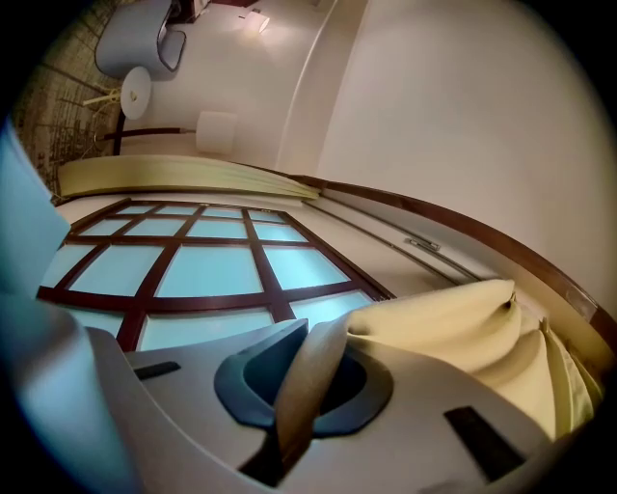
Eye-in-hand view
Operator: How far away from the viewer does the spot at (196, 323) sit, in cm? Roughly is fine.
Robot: 18 cm
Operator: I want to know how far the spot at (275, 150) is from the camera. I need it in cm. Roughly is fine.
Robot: 159 cm
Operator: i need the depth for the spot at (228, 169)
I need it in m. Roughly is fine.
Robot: 0.87 m
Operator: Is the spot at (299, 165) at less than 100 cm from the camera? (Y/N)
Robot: N
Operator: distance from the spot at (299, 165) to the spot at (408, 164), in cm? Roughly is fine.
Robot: 150 cm
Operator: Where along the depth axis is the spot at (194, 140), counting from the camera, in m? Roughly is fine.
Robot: 1.04 m
